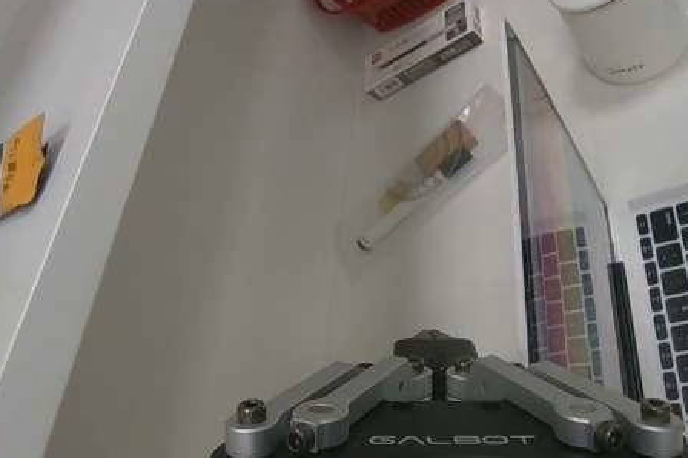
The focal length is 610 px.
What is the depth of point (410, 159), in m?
0.608
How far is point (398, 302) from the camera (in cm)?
55.1
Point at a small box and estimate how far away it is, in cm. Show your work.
Position in the image: (449, 33)
Edges: (365, 81), (480, 15)
Span in pixels = sqrt((480 - 365)**2 + (81 - 15)**2) = 133 px
Real span ~ 15.1 cm
Distance = focal length * real span / span in pixels = 610 * 15.1 / 133 = 69.3 cm
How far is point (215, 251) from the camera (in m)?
0.512
